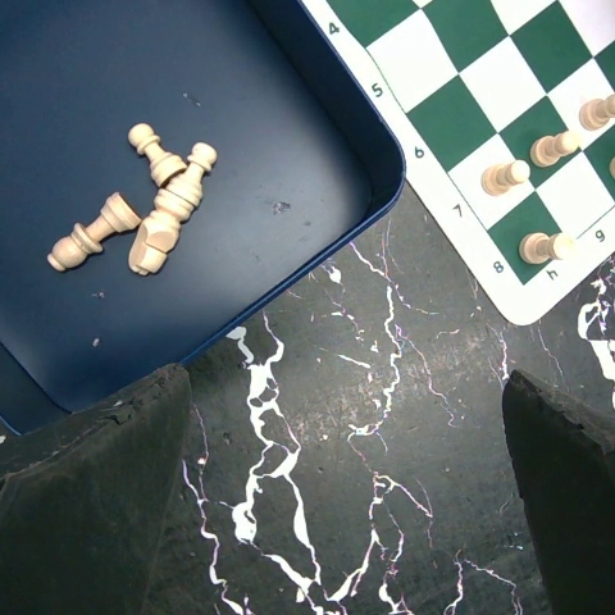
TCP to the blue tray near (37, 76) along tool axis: 0.152 metres
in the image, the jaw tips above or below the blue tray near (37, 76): below
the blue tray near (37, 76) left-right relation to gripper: left
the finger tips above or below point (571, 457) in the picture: above
